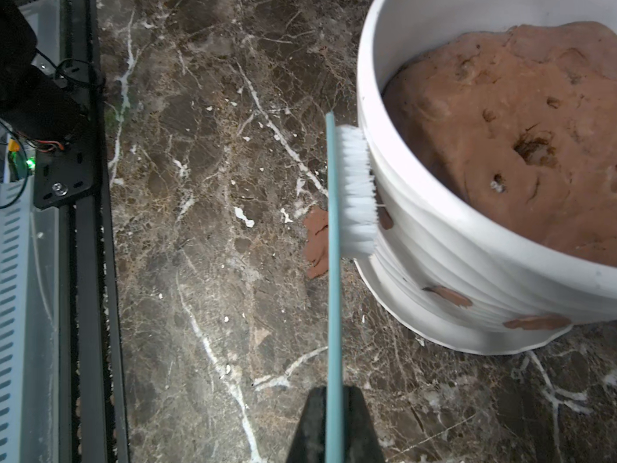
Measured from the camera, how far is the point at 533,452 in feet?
0.68

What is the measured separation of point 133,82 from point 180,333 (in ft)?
1.06

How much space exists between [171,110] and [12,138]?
183 millimetres

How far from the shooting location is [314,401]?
85 mm

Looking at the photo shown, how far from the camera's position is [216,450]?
0.24 meters

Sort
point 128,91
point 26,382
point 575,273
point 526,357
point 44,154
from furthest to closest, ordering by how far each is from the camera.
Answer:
point 128,91 > point 44,154 > point 26,382 > point 526,357 > point 575,273

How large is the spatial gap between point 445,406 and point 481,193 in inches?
6.69

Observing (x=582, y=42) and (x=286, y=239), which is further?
(x=286, y=239)

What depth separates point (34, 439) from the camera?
27.1 centimetres

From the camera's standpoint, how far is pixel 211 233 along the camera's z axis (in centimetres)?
31.4

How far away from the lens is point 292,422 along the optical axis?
0.793ft

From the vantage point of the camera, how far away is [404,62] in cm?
17.7

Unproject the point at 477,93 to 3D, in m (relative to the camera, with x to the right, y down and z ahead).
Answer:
(0.096, -0.073, 0.160)

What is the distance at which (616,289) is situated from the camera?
3.20 inches

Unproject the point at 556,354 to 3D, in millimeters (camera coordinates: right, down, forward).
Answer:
(201, 92, 223)

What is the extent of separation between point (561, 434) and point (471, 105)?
234 mm

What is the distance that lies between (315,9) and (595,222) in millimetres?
413

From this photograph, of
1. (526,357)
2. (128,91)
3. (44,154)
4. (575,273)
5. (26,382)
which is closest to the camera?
(575,273)

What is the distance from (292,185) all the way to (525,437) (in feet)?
0.93

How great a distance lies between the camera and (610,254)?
0.13m

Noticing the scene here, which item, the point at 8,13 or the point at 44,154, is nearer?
the point at 8,13

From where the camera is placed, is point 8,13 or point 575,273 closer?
point 575,273

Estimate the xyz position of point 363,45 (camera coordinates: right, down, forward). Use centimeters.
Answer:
(2.5, -7.8, 13.1)
